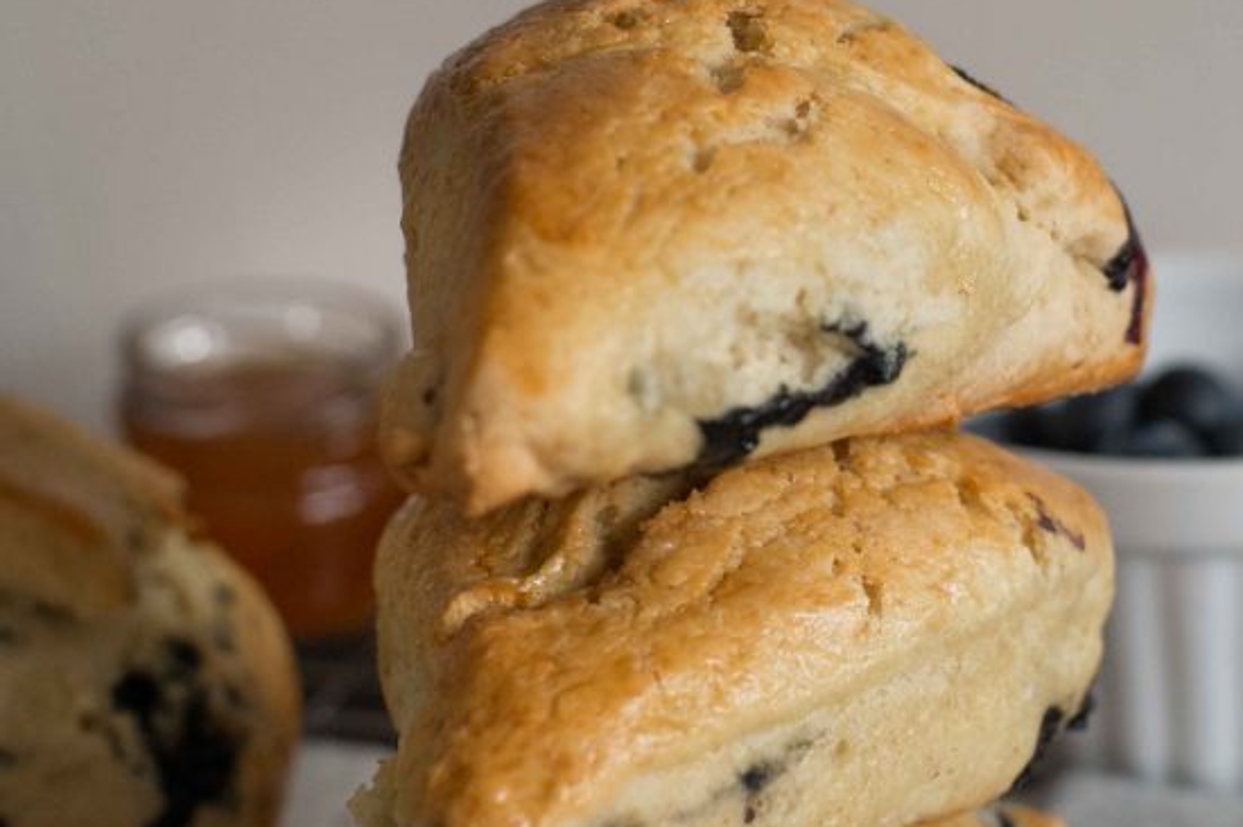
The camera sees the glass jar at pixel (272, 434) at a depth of 55.6 centimeters.
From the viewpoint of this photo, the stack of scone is 34.1 centimeters away.
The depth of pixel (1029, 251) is 35.9 centimeters.
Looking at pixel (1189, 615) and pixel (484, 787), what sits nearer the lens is pixel (484, 787).
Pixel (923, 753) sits 36.0 centimeters from the camera.
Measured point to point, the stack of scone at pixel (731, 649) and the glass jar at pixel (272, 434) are 22.7 centimeters apart.
